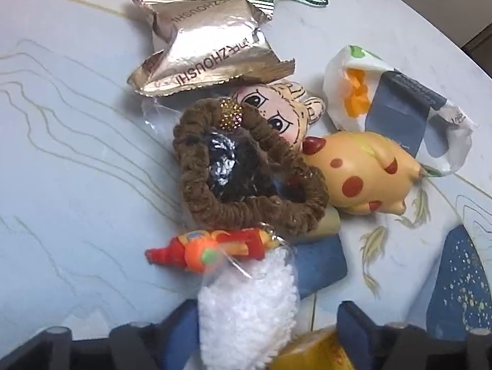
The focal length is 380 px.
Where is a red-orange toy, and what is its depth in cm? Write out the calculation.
Location: (197, 251)
Endpoints: (207, 230), (215, 264)
Apparent size = √((215 - 207)² + (264 - 230)²) = 35 px
Actual size ≈ 1.3 cm
Depth = focal length × actual size / apparent size = 380 × 1.3 / 35 = 14.1 cm
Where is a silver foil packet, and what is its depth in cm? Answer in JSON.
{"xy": [217, 44], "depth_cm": 18.5}
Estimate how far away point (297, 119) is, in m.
0.202
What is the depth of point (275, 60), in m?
0.201
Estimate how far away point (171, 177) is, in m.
0.183
